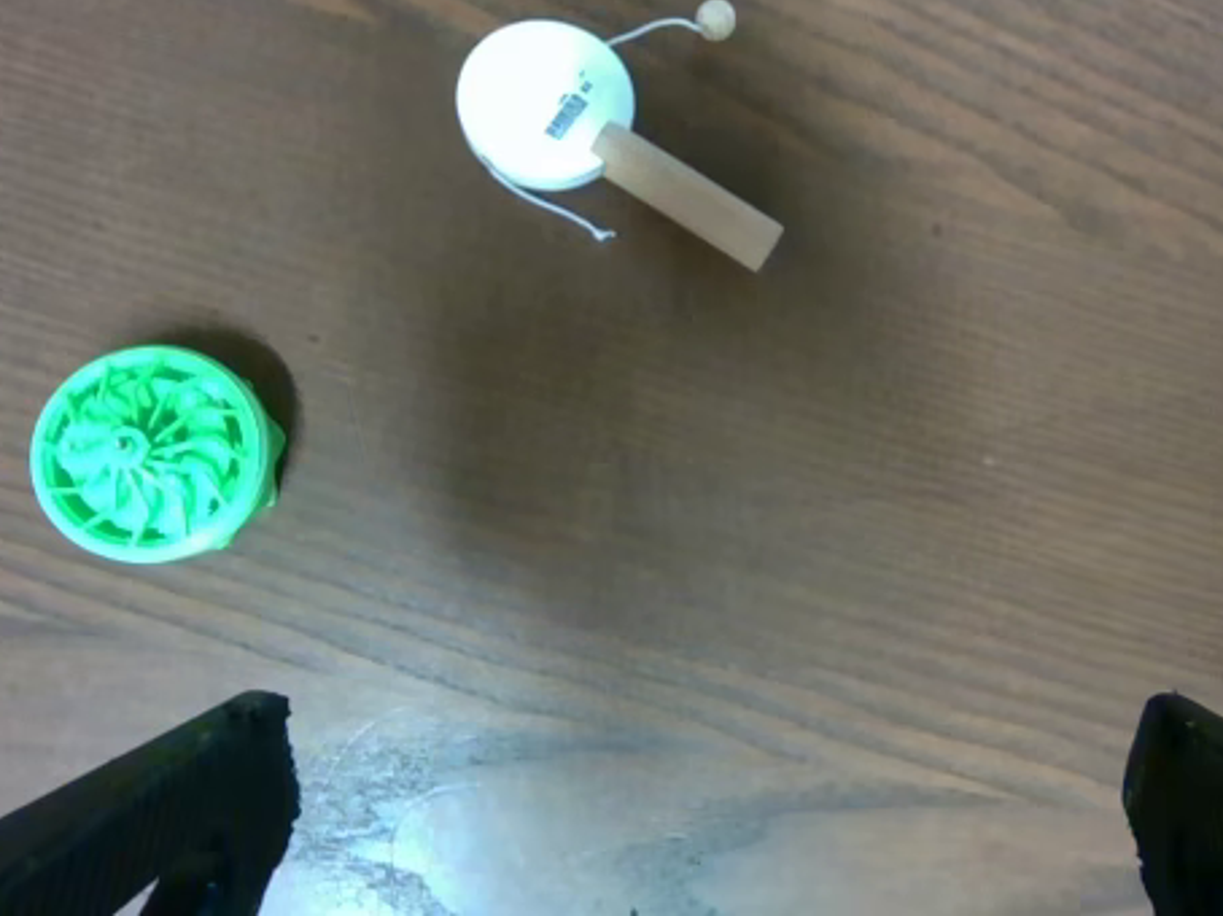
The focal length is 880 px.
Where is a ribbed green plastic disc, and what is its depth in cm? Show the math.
Pixel: (157, 435)
Edges: (71, 540), (235, 376)
Apparent span = √((235 − 71)² + (540 − 376)²) = 232 px
Physical span ≈ 5.2 cm
Depth = focal length × physical span ÷ apparent span = 880 × 5.2 ÷ 232 = 19.7 cm
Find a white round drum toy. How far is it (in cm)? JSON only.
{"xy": [545, 84], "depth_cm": 24.5}
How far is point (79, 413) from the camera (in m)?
0.205
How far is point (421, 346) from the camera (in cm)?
24.2
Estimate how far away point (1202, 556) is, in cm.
28.0
